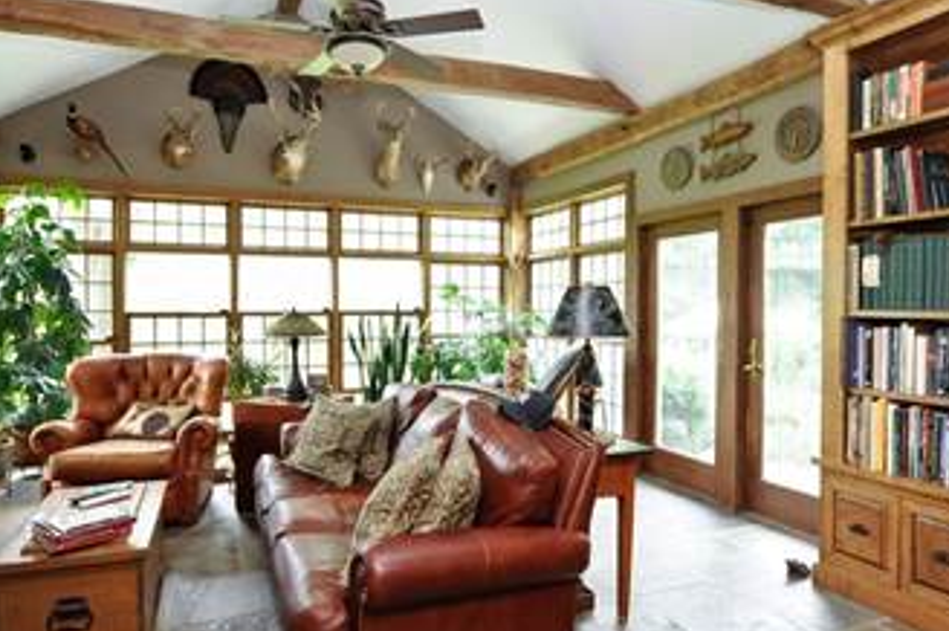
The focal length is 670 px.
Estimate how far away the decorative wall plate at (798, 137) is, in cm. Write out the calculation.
Opposite edges: (798, 105), (798, 163)
True size ≈ 33.2 cm
Size in pixels = 163 - 105 = 58 px
Depth = focal length × true size / size in pixels = 670 × 33.2 / 58 = 383.5 cm
